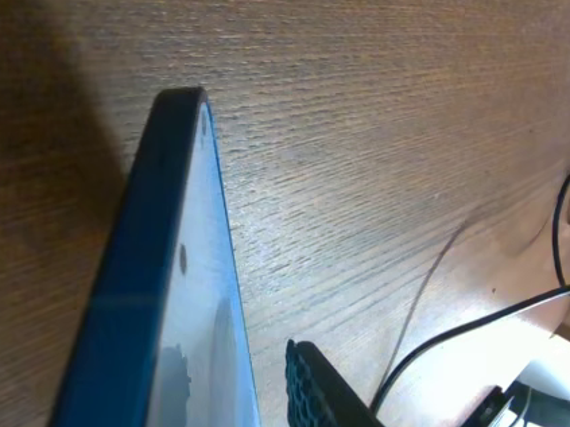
Operator: how much farther is the point at (497, 202) compared to the point at (167, 39)
Reply in plain English.
Robot: Something like 7.7 inches.
Operator: Tell me how far into the scene the point at (554, 226) sits, measured from the camera. Reply in plain English.
Robot: It's about 16.8 inches away.
Operator: Which has more distance from the camera: the point at (408, 205) or the point at (174, 7)? Reply in plain English.
Robot: The point at (408, 205) is the more distant one.
Operator: Tell me the distance from the camera to the point at (333, 78). Reply in plain English.
Robot: Somewhere near 5.4 inches.
Operator: Range to the point at (197, 8)? Reply in plain English.
Robot: Somewhere near 3.8 inches.
Operator: Give an estimate of the distance between the point at (174, 7) and the point at (197, 8). Reply in plain English.
Robot: It's about 0.2 inches.
Operator: Distance from the point at (408, 205) to the point at (497, 202)? Reply in plain English.
Robot: I get 4.6 inches.
